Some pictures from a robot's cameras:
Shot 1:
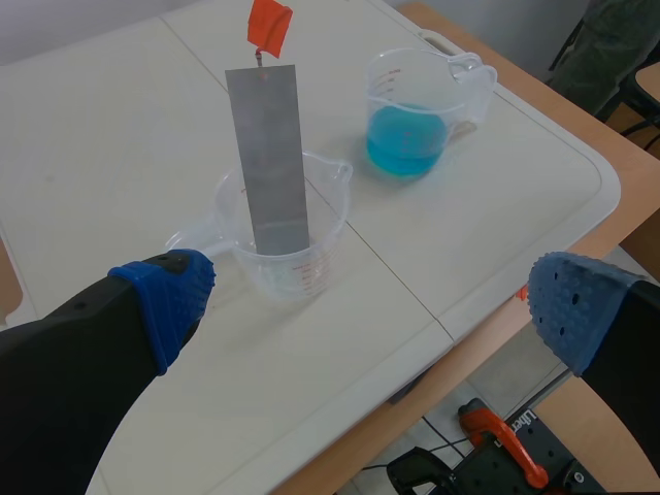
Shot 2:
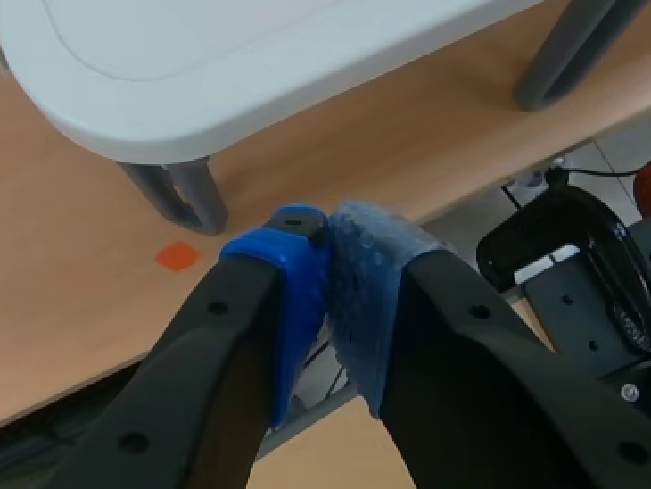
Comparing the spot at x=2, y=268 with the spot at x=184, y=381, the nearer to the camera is the spot at x=184, y=381.
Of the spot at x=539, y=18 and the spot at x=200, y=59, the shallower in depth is the spot at x=200, y=59.
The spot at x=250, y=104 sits 24 cm from the camera.
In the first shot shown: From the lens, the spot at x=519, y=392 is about 118 cm away.
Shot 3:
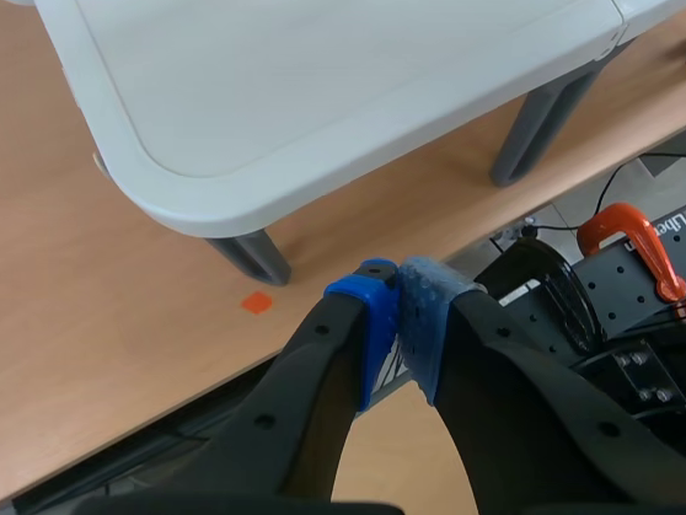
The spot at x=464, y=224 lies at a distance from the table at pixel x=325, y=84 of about 25 cm.
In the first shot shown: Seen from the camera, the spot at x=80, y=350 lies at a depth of 7 cm.
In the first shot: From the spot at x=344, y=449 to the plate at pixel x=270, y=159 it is 36 cm.
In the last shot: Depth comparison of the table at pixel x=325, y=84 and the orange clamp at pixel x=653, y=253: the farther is the orange clamp.
